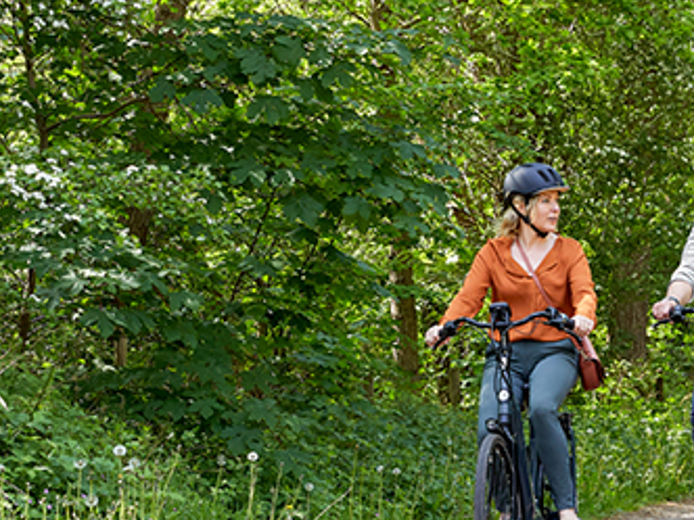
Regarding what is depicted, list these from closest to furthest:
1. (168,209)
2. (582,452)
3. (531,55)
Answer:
(168,209), (582,452), (531,55)

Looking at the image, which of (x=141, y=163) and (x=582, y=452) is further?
(x=582, y=452)

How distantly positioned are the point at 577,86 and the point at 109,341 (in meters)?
8.04

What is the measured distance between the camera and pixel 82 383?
951cm

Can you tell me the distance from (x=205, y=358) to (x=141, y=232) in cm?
126

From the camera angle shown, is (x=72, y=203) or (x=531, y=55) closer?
(x=72, y=203)

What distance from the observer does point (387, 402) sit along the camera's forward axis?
1178 centimetres

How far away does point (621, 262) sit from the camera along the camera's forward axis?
17183mm

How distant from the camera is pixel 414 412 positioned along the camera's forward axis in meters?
11.9

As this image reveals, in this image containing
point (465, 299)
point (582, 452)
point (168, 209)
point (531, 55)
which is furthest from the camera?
point (531, 55)

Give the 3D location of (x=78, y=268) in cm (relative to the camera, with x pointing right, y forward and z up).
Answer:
(-145, 833, -5)

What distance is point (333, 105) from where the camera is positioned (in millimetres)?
9471

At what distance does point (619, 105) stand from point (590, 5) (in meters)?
1.21

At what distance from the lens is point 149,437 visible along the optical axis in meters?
8.95

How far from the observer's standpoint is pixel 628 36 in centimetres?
1679

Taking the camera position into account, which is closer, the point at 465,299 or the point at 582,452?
the point at 465,299

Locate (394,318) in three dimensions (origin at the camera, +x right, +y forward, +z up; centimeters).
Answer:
(46, 1445, -57)

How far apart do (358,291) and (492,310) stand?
325 centimetres

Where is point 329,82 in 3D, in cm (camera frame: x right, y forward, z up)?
(-10, 919, 108)

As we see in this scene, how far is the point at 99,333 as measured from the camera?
8.60 metres

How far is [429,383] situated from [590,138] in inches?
152

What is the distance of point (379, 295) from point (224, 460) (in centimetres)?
184

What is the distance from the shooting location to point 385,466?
10315 millimetres
